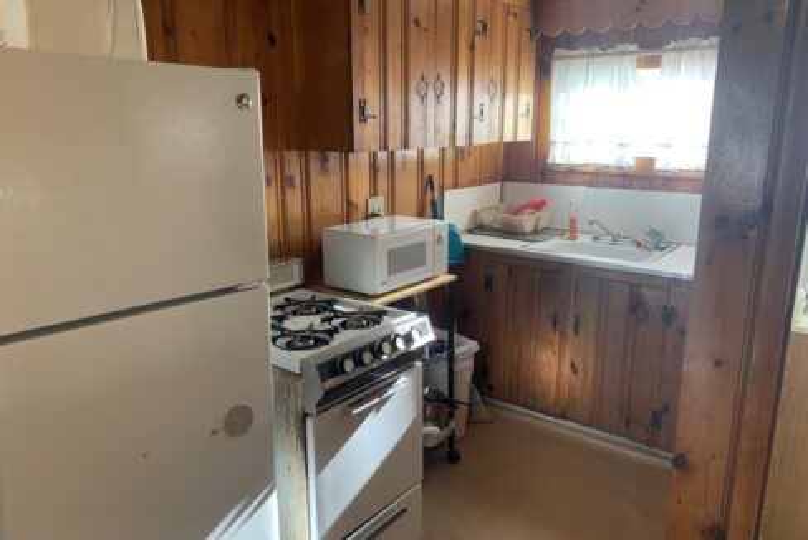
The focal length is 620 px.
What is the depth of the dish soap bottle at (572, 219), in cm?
351.0
